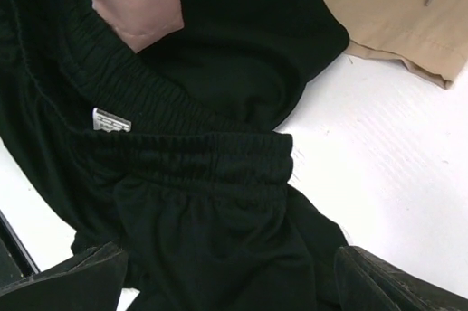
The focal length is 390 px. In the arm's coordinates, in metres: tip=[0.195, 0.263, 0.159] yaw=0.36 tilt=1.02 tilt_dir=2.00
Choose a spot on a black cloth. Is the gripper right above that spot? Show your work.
Black cloth: at (172, 189)
Spot straight below the gripper: (244, 255)
Offset right in the picture: about -0.051 m
Offset up in the picture: about 0.044 m
Picture right, in the arm's axes = (cos(yaw), sin(yaw)) = (cos(0.36), sin(0.36)) = (0.936, 0.352)
Picture up, in the arm's axes = (-sin(yaw), cos(yaw)) = (-0.352, 0.936)
Move = offset right * picture right + offset up * picture up = -0.051 * (0.936, 0.352) + 0.044 * (-0.352, 0.936) = (-0.063, 0.023) m
Goal = tip + move = (0.195, 0.263) + (-0.063, 0.023) = (0.132, 0.286) m
Distance to move = sqrt((-0.063)^2 + 0.023^2) = 0.067 m
Lined up (within 0.02 m)? 0.067 >= 0.02, so no
